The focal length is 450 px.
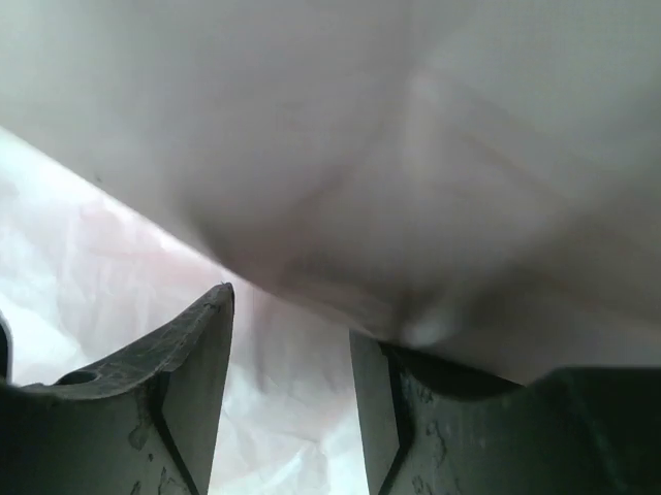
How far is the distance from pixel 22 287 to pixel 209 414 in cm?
12.1

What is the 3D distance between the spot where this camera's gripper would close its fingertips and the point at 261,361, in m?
0.031

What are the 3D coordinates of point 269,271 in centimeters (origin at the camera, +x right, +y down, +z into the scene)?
(-2.2, 0.8, 15.4)

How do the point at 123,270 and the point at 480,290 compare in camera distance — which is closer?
the point at 480,290

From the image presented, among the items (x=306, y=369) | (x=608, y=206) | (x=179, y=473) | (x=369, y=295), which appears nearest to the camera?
(x=179, y=473)

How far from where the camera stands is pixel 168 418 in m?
0.075

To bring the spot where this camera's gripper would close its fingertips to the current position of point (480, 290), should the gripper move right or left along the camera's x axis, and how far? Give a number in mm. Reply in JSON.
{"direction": "right", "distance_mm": 53}

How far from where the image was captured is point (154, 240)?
0.170 m

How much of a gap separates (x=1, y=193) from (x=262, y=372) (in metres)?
0.135

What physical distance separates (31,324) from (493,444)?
0.188 meters

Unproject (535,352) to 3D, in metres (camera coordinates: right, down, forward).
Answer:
(0.050, 0.026, 0.114)

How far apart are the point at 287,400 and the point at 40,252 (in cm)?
11.7

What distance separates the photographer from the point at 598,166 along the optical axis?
10.2 cm

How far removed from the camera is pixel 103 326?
168mm

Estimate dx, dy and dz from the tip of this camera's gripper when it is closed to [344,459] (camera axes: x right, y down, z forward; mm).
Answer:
(19, 60, 14)

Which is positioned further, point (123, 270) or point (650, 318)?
point (123, 270)

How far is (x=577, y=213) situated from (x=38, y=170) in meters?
0.194

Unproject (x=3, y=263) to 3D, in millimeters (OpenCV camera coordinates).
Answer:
(-139, 7, 178)

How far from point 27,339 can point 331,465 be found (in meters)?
0.133

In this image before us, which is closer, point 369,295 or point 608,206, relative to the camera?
point 608,206

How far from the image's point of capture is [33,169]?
0.178 metres

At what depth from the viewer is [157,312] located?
0.547 feet

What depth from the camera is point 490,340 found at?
117 millimetres

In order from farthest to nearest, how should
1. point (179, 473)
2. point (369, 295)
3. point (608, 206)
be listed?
point (369, 295) > point (608, 206) > point (179, 473)

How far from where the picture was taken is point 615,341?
109 millimetres

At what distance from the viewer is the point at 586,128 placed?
0.101 m

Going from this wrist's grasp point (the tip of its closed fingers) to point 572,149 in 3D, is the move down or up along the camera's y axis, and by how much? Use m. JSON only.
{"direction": "up", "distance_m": 0.039}
